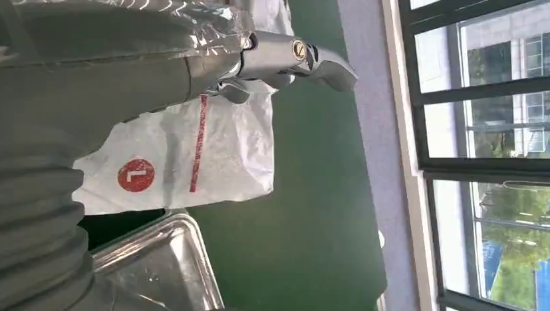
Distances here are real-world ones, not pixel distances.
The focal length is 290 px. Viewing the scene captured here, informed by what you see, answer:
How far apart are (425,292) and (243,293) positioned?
2735 mm

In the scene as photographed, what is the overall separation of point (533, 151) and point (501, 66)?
2.113ft

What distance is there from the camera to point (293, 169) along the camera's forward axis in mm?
451

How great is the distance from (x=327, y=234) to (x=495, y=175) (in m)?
2.175

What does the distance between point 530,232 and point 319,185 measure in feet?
8.624

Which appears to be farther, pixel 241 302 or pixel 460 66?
pixel 460 66

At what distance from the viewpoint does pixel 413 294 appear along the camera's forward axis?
2460mm

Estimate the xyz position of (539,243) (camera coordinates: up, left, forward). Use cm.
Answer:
(-68.7, -205.8, 216.1)

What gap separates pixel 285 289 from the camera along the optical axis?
1.421 ft

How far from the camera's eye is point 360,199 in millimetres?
599

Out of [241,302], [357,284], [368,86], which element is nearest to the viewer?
[241,302]

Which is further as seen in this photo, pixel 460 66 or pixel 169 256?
pixel 460 66

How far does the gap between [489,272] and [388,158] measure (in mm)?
1466

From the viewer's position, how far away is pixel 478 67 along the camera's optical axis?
82.18 inches

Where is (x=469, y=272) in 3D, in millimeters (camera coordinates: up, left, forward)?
(-1071, -1786, 2549)

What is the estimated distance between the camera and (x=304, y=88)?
474mm

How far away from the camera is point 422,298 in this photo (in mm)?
2511

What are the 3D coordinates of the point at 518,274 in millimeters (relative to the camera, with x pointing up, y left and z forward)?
(-983, -2014, 2295)

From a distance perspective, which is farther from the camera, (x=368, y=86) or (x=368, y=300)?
(x=368, y=86)

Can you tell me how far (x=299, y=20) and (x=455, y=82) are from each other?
2233 millimetres

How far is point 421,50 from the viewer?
2.247 m

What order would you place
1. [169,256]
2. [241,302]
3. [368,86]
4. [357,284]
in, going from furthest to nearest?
[368,86], [357,284], [241,302], [169,256]

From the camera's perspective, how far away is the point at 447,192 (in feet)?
8.174
